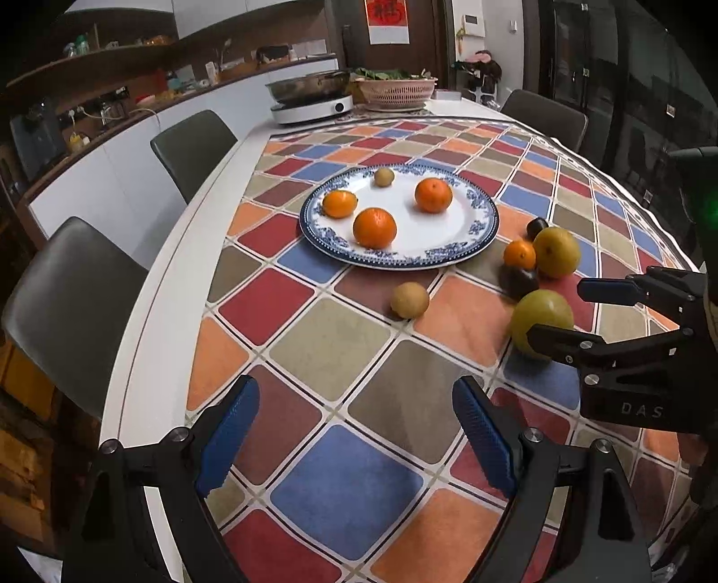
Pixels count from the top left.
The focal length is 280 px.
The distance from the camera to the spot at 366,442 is 15.1 cm.
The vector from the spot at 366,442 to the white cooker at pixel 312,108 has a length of 75.9 cm.
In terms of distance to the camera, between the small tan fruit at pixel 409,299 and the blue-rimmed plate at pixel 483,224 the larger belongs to the blue-rimmed plate.
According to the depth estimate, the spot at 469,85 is 149.9 cm from the camera.
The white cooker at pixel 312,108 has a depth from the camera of 59.2 cm.
